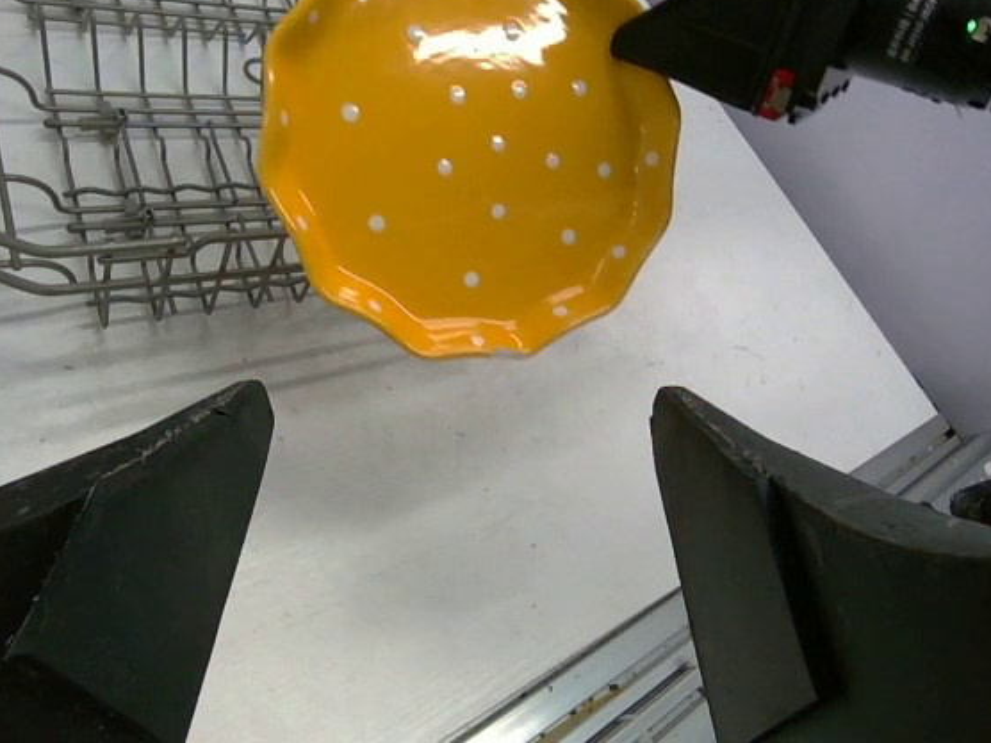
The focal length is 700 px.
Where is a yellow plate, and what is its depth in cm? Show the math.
Pixel: (466, 164)
Edge pixels: (264, 118), (677, 142)
Span in pixels = √((677 - 264)² + (142 - 118)²) = 414 px
Real span ≈ 19.0 cm
Distance from the camera = focal length × real span / span in pixels = 700 × 19.0 / 414 = 32.1 cm
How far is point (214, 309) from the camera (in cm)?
44.0
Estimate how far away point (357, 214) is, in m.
0.30
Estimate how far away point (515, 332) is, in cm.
32.4
